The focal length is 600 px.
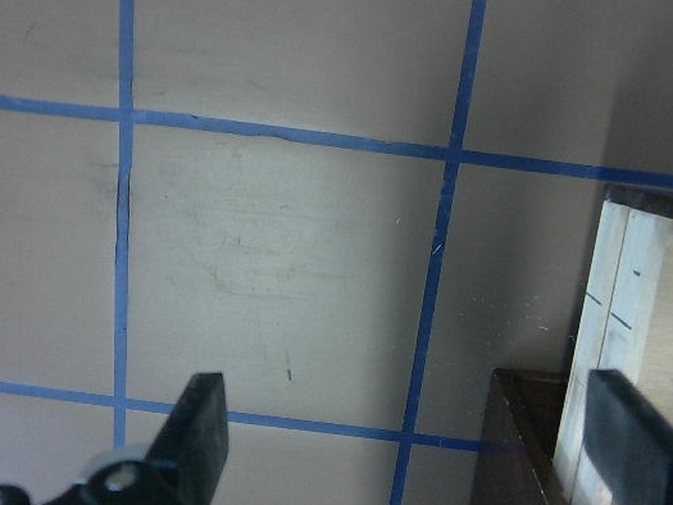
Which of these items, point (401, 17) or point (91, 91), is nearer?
point (401, 17)

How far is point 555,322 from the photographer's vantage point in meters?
0.443

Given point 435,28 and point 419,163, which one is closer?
point 435,28

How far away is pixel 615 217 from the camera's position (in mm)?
303

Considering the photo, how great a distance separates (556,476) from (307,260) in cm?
22.0

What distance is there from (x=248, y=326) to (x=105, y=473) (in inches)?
14.61

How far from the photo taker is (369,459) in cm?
49.4

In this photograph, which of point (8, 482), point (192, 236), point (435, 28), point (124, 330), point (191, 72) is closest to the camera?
point (435, 28)

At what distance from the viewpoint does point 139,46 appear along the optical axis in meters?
0.415

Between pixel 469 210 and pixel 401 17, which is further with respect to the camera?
pixel 469 210

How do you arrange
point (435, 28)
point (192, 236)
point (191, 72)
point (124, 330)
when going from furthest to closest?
1. point (124, 330)
2. point (192, 236)
3. point (191, 72)
4. point (435, 28)

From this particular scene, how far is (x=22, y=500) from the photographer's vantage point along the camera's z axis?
0.098 m

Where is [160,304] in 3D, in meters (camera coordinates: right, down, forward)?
(-0.136, 0.040, 0.472)

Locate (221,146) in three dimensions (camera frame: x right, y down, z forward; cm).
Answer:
(-8.2, -7.6, 43.0)

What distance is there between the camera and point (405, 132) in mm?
413

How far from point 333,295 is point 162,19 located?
0.751 ft

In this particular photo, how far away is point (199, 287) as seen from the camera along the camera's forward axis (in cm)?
46.5

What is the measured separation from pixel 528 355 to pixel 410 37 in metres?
0.249

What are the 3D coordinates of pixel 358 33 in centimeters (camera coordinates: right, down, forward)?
(1.5, -14.7, 39.7)

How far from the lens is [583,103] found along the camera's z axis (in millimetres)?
395

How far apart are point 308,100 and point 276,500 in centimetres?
33.3

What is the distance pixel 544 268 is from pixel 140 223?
0.986 feet

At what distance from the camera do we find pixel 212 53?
1.349 ft
